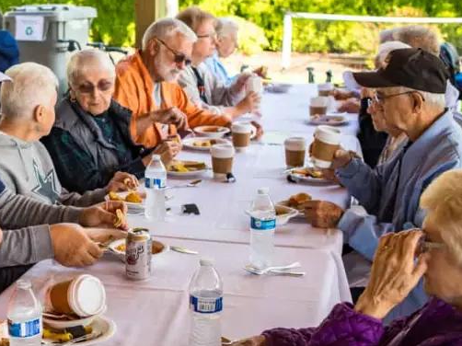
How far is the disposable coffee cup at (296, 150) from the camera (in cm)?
415.2
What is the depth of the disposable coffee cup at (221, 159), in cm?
398.6
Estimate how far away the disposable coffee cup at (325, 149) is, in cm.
390.8
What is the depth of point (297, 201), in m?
3.387
